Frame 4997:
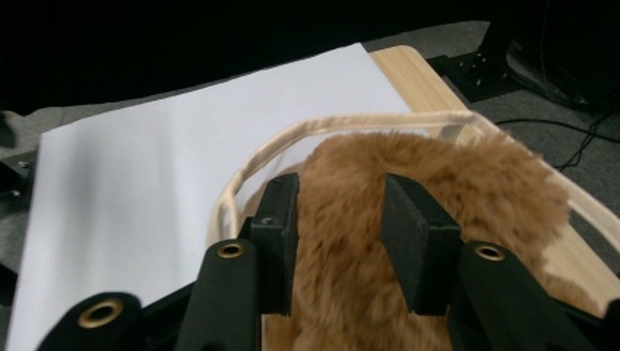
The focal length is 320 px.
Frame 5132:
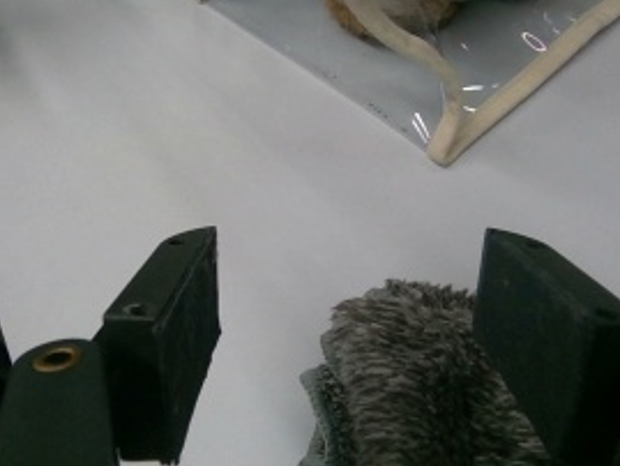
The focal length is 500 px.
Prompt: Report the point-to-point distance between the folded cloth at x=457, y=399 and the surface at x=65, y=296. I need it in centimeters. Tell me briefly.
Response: approx 18.3 centimetres

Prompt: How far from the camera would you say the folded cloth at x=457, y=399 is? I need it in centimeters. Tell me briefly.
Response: It's roughly 13.2 centimetres from the lens.

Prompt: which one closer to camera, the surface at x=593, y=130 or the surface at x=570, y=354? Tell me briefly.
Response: That's the surface at x=570, y=354.

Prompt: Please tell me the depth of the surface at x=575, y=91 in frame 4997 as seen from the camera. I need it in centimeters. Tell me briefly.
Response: I'd say 132.8 centimetres.

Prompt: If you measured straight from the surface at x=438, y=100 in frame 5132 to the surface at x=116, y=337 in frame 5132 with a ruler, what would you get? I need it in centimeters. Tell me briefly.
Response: Roughly 20.5 centimetres.

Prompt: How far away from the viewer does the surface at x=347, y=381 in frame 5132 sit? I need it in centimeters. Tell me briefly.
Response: It's 13.6 centimetres away.

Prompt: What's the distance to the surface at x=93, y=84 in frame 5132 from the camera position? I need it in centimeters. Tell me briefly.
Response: Maybe 33.7 centimetres.

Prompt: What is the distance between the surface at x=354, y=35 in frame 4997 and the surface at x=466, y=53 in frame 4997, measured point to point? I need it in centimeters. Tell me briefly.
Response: I'd say 73.6 centimetres.

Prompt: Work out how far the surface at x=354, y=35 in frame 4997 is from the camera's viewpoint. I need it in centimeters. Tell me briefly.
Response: About 119.0 centimetres.

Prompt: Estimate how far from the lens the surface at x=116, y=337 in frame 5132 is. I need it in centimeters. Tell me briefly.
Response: It's roughly 6.9 centimetres from the lens.

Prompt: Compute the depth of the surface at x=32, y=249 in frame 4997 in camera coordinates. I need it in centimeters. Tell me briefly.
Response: Somewhere near 35.5 centimetres.

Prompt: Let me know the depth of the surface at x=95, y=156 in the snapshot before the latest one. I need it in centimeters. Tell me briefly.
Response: Estimated at 42.5 centimetres.

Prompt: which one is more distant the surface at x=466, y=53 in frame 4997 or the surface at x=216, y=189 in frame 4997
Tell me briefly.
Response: Farther: the surface at x=466, y=53 in frame 4997

